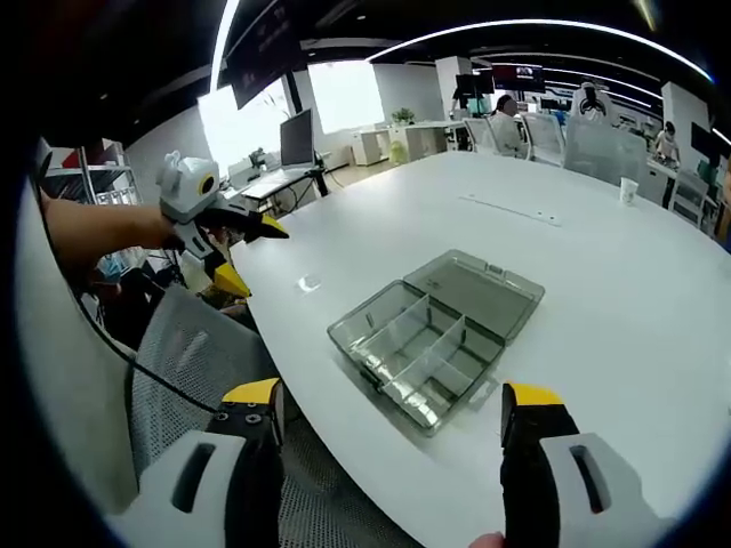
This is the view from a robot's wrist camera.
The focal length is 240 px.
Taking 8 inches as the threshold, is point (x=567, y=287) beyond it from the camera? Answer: yes
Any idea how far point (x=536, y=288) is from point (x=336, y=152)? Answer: 197.0 inches
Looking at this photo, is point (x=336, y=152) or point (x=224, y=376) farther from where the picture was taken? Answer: point (x=336, y=152)
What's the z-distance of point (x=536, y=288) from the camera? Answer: 10.8 inches
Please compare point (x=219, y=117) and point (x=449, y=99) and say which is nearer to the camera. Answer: point (x=219, y=117)
